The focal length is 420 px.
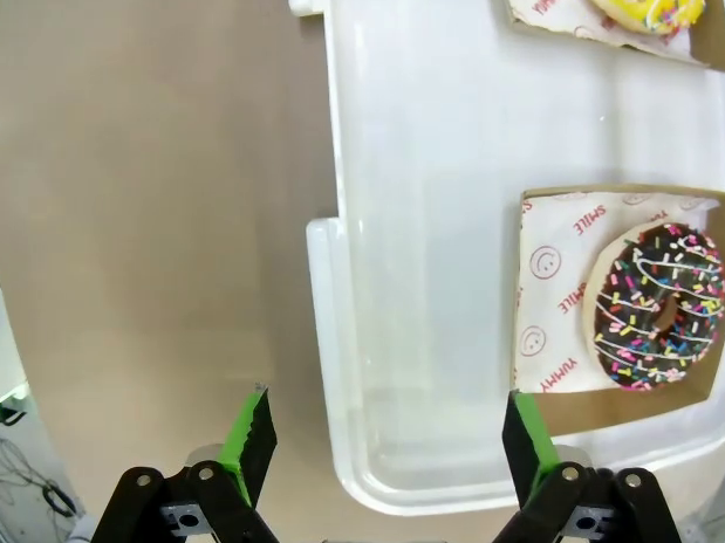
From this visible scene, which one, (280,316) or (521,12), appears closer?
(521,12)

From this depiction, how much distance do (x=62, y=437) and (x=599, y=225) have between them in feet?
1.343

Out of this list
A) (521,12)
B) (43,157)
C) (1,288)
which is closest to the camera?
(521,12)

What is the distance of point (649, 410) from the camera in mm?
202

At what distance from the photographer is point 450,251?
210 mm

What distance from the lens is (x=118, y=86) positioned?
203 millimetres

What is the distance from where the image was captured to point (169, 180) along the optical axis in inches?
8.46

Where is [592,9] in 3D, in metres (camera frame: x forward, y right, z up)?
(0.164, 0.115, 0.133)

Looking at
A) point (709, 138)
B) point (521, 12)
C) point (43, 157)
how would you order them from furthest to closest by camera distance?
point (43, 157) → point (709, 138) → point (521, 12)

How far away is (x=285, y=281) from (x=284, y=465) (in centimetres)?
12.5

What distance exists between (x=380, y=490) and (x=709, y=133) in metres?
0.294

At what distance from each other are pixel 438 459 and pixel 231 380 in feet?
0.437

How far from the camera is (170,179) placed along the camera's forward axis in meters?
0.215

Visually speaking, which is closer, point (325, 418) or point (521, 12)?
point (521, 12)

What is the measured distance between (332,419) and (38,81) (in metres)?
0.286

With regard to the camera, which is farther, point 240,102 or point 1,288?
point 1,288

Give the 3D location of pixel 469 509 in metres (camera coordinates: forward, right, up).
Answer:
(0.226, 0.065, -0.145)

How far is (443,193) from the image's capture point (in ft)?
0.668

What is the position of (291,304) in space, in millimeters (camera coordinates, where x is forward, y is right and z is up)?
(228, -39, -18)

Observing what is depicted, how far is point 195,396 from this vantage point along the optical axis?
0.246 metres

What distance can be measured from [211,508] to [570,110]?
22.4cm

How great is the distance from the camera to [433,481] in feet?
0.760

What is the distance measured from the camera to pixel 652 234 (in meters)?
0.175
